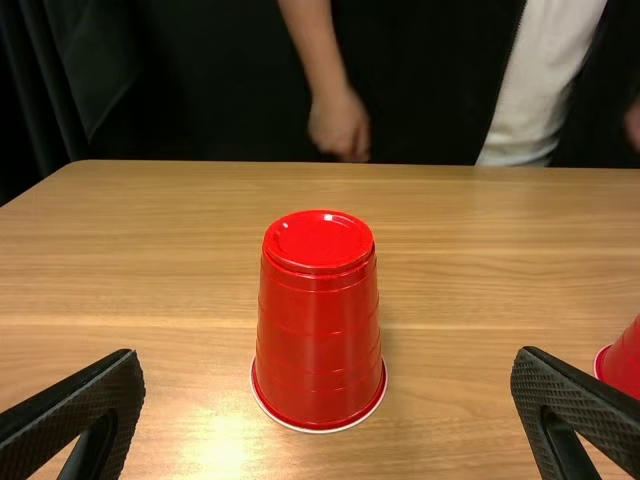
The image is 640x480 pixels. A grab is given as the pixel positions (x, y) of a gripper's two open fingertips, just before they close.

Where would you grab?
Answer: [[243, 290], [394, 292]]

